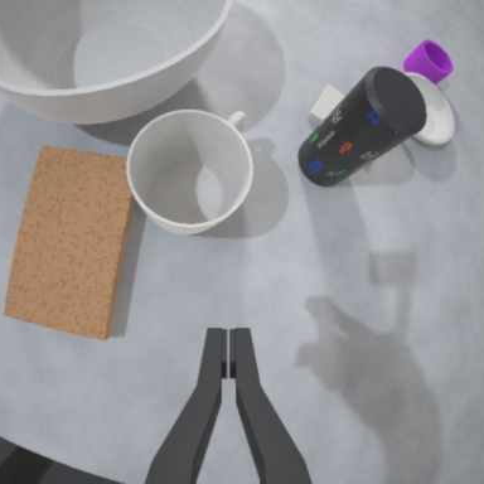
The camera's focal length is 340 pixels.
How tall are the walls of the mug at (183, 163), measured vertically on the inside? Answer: about 7.6 cm
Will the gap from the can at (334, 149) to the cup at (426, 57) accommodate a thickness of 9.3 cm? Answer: yes
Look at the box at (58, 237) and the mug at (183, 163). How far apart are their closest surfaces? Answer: about 0.5 cm
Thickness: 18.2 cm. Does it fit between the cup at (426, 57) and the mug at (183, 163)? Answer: yes
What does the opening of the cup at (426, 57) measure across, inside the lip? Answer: about 4.4 cm
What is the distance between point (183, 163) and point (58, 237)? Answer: about 12.6 cm
